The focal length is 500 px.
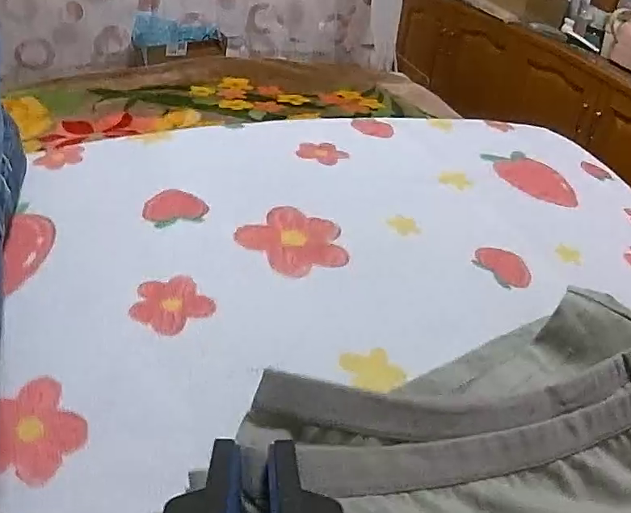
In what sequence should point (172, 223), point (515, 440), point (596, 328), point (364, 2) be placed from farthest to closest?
point (364, 2), point (172, 223), point (596, 328), point (515, 440)

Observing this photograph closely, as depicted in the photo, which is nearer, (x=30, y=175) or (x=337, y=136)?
(x=30, y=175)

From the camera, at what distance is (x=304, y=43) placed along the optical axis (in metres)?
1.94

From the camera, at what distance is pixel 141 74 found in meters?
1.19

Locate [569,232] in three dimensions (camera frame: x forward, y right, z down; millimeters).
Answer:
(306, 170, -22)

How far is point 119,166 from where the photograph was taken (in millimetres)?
281

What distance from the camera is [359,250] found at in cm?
24.6

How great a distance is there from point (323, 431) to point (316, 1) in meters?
2.03

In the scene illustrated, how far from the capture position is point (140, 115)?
98.9 cm

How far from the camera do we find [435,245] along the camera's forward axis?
260mm

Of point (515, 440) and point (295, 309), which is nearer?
point (515, 440)

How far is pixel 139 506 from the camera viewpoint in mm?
128

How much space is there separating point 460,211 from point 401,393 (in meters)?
0.15

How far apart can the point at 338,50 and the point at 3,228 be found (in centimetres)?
201.3

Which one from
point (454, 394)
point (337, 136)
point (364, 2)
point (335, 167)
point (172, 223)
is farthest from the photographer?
point (364, 2)

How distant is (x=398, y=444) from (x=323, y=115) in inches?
39.87

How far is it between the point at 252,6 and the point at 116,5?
1.690 ft

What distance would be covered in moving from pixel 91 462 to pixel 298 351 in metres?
0.09

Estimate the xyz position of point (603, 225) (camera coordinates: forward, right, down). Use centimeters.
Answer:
(32.9, 21.3, -3.0)

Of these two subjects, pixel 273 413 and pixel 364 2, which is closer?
pixel 273 413

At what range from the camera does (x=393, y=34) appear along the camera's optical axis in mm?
2086

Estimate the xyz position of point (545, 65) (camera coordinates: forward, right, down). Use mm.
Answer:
(1432, 751, -639)

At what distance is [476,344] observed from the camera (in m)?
0.21
